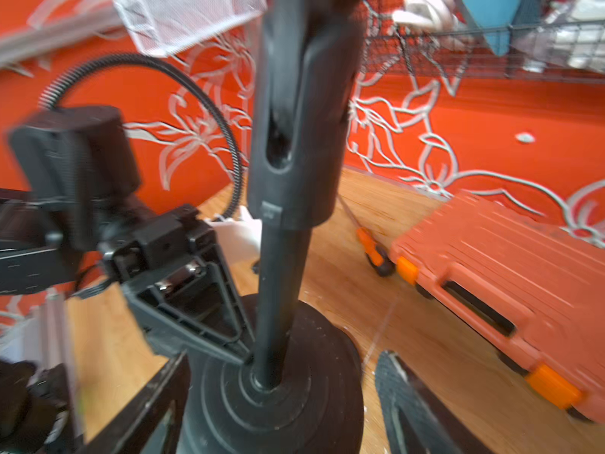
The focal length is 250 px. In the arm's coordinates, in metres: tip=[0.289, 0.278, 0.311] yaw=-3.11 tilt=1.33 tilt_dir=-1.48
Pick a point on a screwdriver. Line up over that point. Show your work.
Screwdriver: pixel (376, 252)
Going straight down, the gripper lands at: (310, 416)
Gap right in the image ≈ 0.106 m
Gap up in the image ≈ 0.266 m
Image right, in the arm's axes = (cos(yaw), sin(yaw)) = (cos(-3.11), sin(-3.11)) = (-1.000, -0.032)
Image up, in the arm's axes = (-sin(yaw), cos(yaw)) = (0.032, -1.000)
Move = gap right × image right + gap up × image up = 0.106 × (-1.000, -0.032) + 0.266 × (0.032, -1.000) = (-0.097, -0.269) m
Target = tip + move = (0.289, 0.278) + (-0.097, -0.269) = (0.192, 0.009) m
Length of the move = √((-0.097)² + (-0.269)²) = 0.286 m
Lined up to begin with (within 0.02 m)? 0.286 ≥ 0.02, so no
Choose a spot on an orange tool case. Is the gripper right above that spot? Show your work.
Orange tool case: pixel (555, 300)
Going straight down, the gripper lands at: (310, 416)
Gap right in the image ≈ 0.284 m
Gap up in the image ≈ 0.139 m
Image right, in the arm's axes = (cos(yaw), sin(yaw)) = (cos(-3.11), sin(-3.11)) = (-1.000, -0.032)
Image up, in the arm's axes = (-sin(yaw), cos(yaw)) = (0.032, -1.000)
Move = gap right × image right + gap up × image up = 0.284 × (-1.000, -0.032) + 0.139 × (0.032, -1.000) = (-0.280, -0.148) m
Target = tip + move = (0.289, 0.278) + (-0.280, -0.148) = (0.009, 0.130) m
Length of the move = √((-0.280)² + (-0.148)²) = 0.317 m
Lined up (within 0.02 m)? 0.317 ≥ 0.02, so no
